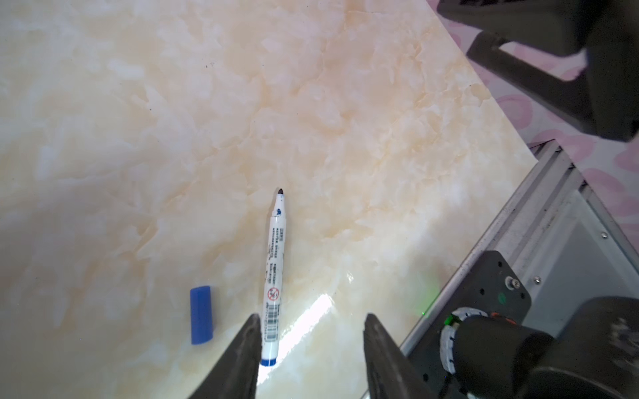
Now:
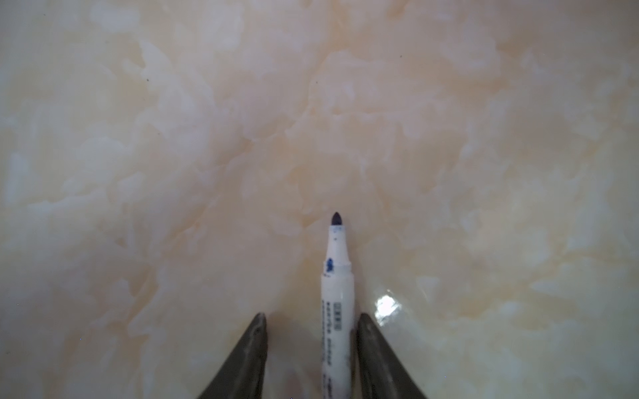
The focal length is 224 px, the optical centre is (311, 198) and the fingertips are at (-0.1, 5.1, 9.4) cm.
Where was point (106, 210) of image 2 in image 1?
[119, 184]
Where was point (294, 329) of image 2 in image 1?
[242, 248]
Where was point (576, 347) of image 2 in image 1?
[373, 248]
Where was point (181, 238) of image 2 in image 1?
[173, 201]
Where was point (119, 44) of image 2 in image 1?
[130, 86]
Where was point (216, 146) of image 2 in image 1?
[196, 150]
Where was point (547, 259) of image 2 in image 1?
[361, 210]
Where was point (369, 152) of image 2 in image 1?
[281, 158]
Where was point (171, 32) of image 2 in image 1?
[167, 84]
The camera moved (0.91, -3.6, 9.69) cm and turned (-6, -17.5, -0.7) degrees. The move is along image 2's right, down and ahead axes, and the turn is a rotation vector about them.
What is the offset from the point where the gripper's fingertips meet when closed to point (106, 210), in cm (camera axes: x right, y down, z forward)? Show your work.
Same point in image 1: (119, 184)
Lens distortion: small
Without the rotation = (119, 184) rotated by (6, 17.5, 0.7) degrees = (214, 163)
Disparity in x = 214 - 106 = 108 px
Pixels from centre = 214 - 311 = -97 px
Depth = (focal length * move right - pixels from centre * move ahead) / disparity = (224 * 0.91 - (-97) * 9.69) / 108 = (203.84 - (-939.93)) / 108 = 1143.77 / 108 = 10.6 cm
Right of the camera = (x - centre x) * depth / focal length = (106 - 311) * 10.6 / 224 = -9.7 cm
Down from the camera = (y - centre y) * depth / focal length = (210 - 198) * 10.6 / 224 = 0.6 cm
From the fingertips = (right, down, depth) - fingertips = (-9.7, 0.6, 10.6) - (-0.1, 5.1, 9.4) = (-9.6, -4.5, 1.2) cm
Would closing now pinch that exact spot? no
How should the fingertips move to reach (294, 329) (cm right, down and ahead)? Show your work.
Same point in image 1: (242, 248)
Lens distortion: small
Without the rotation = (242, 248) rotated by (6, 17.5, 0.7) degrees = (313, 222)
Disparity in y = 222 - 329 = -107 px
Pixels from centre = 222 - 198 = 24 px
Depth = (focal length * move down - pixels from centre * move ahead) / disparity = (224 * (-3.6) - 24 * 9.69) / (-107) = (-806.4 - 232.56) / (-107) = -1038.96 / (-107) = 9.7 cm
Right of the camera: about -0.7 cm
Down from the camera: about 5.3 cm
From the fingertips = (right, down, depth) - fingertips = (-0.7, 5.3, 9.7) - (-0.1, 5.1, 9.4) = (-0.6, 0.2, 0.3) cm
Would closing now pinch that exact spot? yes
